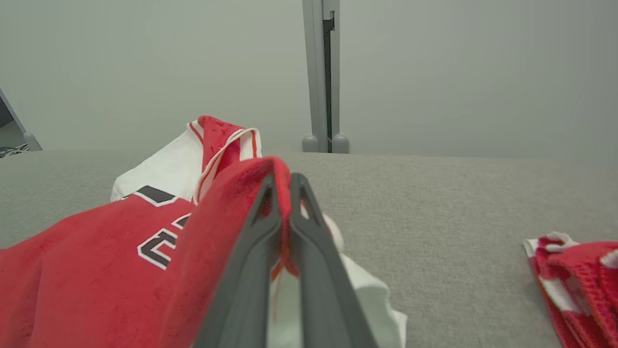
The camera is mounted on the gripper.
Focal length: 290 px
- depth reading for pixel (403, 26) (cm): 53.1
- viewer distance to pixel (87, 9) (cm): 60.1
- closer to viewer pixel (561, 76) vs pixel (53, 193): pixel (53, 193)
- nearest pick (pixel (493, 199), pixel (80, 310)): pixel (80, 310)
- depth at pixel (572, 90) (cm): 53.7
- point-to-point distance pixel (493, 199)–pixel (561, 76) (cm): 42.0
